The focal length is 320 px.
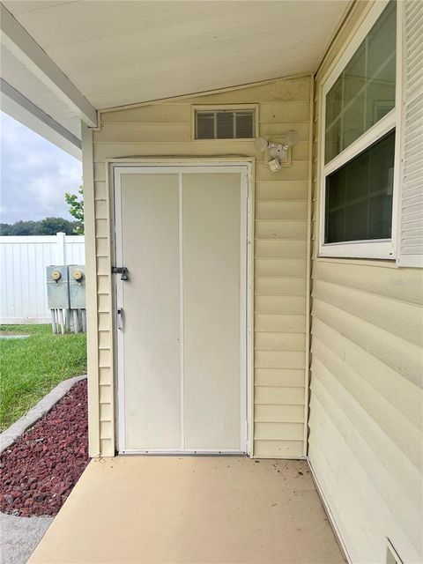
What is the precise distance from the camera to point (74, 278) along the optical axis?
5.19 m

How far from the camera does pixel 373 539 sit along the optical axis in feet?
4.29

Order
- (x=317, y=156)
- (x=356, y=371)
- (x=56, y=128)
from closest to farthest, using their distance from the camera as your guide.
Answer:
(x=356, y=371) < (x=317, y=156) < (x=56, y=128)

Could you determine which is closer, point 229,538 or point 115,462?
point 229,538

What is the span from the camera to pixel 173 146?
2.27 meters

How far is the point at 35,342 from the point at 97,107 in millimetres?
3918

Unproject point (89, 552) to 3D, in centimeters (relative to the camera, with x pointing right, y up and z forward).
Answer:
(-62, -136, 162)

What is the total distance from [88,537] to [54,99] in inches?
106

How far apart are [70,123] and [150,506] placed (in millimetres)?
2878

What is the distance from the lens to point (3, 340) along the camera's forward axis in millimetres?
4938

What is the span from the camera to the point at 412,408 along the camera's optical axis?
102cm

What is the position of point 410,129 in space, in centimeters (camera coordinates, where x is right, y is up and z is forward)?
(66, 51, 107)

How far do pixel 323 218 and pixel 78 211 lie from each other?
30.0ft

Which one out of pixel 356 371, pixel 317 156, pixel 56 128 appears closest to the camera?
pixel 356 371

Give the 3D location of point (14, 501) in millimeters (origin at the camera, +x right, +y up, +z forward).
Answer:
(-1210, -1350, 1970)

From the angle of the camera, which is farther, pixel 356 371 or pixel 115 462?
pixel 115 462

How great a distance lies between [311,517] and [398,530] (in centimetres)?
88

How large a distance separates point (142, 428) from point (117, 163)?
1.96 meters

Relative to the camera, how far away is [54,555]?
1602mm

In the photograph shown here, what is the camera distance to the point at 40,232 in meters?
6.01

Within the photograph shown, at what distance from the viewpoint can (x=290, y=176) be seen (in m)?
2.25

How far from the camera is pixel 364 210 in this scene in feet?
4.94
